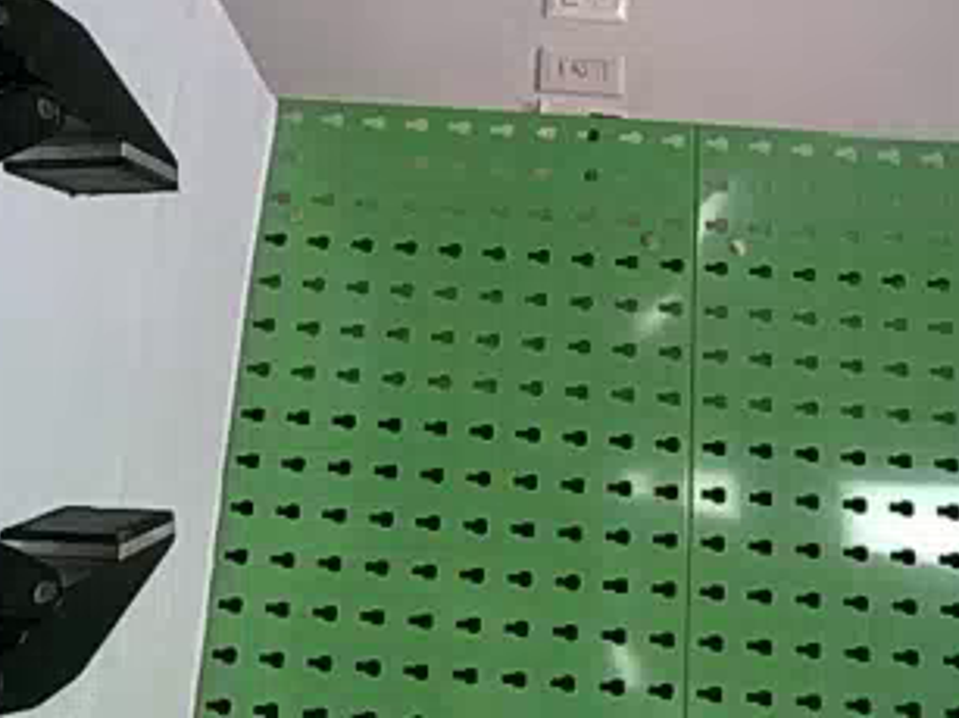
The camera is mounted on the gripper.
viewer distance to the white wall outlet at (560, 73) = 96.4 centimeters
